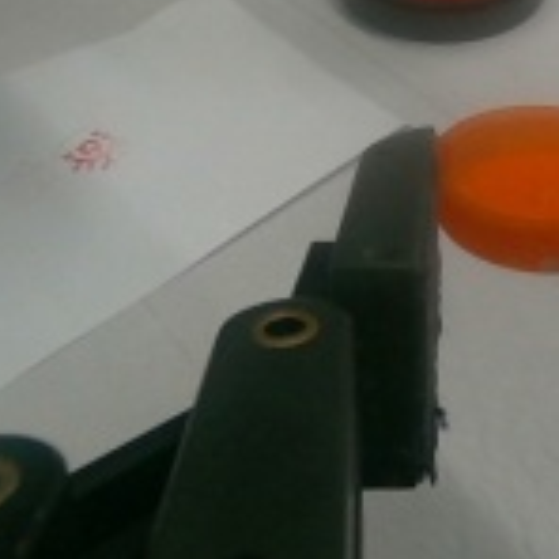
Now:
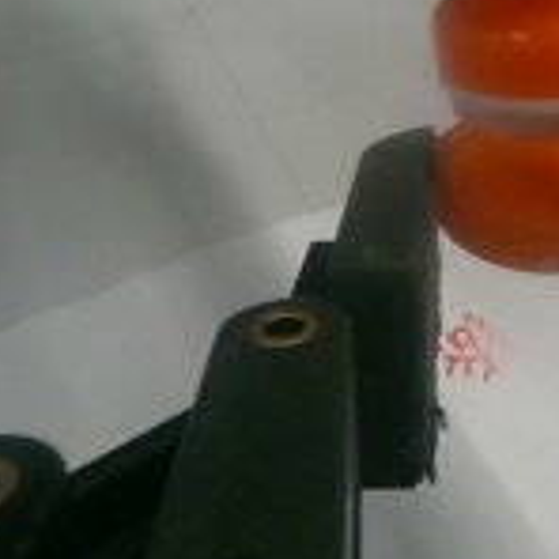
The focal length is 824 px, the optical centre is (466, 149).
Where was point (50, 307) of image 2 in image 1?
out of view
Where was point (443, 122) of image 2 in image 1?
[96, 8]
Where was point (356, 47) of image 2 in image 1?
out of view
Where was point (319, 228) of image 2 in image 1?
out of view
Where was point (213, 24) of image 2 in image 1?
out of view
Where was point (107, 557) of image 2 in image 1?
on the gripper
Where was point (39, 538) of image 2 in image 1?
on the gripper
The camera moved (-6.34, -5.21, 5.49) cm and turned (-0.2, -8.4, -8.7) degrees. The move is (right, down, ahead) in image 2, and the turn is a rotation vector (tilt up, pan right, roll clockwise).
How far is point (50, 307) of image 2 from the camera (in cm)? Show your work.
Match in image 1: out of view, so can't triangulate
Depth by eye ≈ 17.1 cm
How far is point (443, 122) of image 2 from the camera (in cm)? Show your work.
Match in image 1: (96, 8)
Lens distortion: small
Without the rotation = (96, 8) rotated by (0.2, 8.4, 8.7) degrees = (256, -31)
Disparity in x = 256 - 443 = -187 px
Pixels from centre = 256 - 466 = -210 px
Depth = (focal length × move right - pixels from centre × move ahead) / disparity = (824 × (-6.34) - (-210) × 5.49) / (-187) = (-5224.16 - (-1152.9)) / (-187) = -4071.26 / (-187) = 21.8 cm
